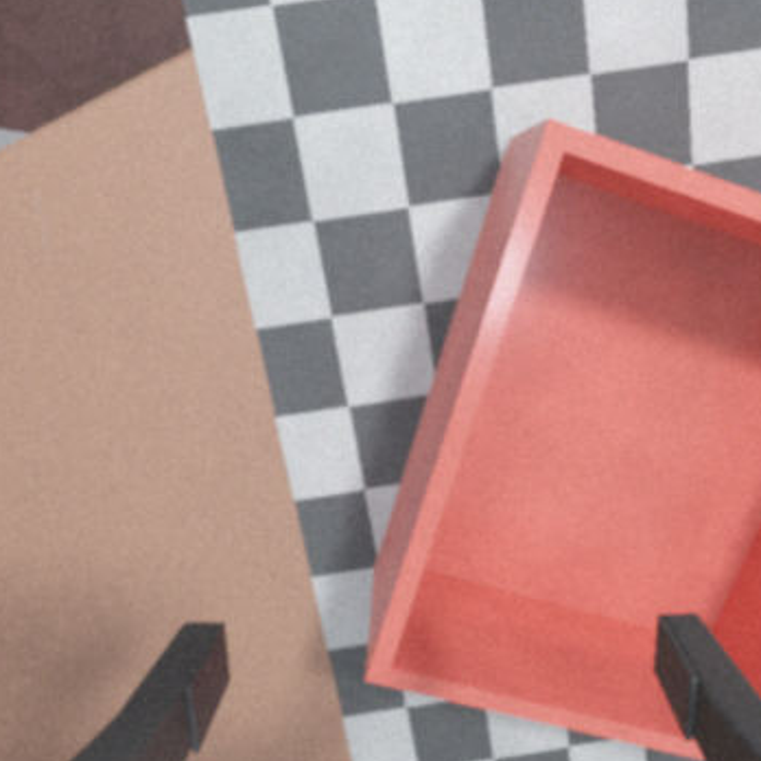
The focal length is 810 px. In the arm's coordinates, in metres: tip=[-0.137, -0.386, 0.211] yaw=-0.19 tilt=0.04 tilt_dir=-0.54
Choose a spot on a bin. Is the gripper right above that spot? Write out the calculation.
Bin: pixel (674, 442)
Spot straight below the gripper: (421, 405)
Gap right in the picture ≈ 0.106 m
Gap up in the picture ≈ -0.018 m
Picture right, in the arm's axes = (cos(yaw), sin(yaw)) = (cos(-0.19), sin(-0.19)) = (0.982, -0.189)
Picture up, in the arm's axes = (-sin(yaw), cos(yaw)) = (0.189, 0.982)
Move = gap right × picture right + gap up × picture up = 0.106 × (0.982, -0.189) + (-0.018) × (0.189, 0.982) = (0.101, -0.038) m
Goal = tip + move = (-0.137, -0.386) + (0.101, -0.038) = (-0.036, -0.424) m
Length of the move = √(0.101² + (-0.038)²) = 0.108 m
Lined up (within 0.02 m)? 0.108 ≥ 0.02, so no
